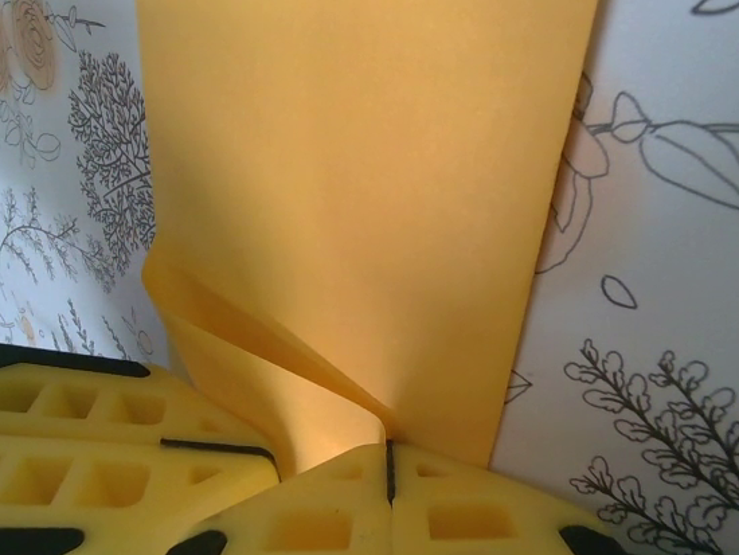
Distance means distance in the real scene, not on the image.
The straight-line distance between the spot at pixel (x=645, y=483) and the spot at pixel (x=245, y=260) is 8 cm.
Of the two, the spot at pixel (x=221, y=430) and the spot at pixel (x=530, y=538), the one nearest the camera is the spot at pixel (x=530, y=538).
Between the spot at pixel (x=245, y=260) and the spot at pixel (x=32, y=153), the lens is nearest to the spot at pixel (x=245, y=260).
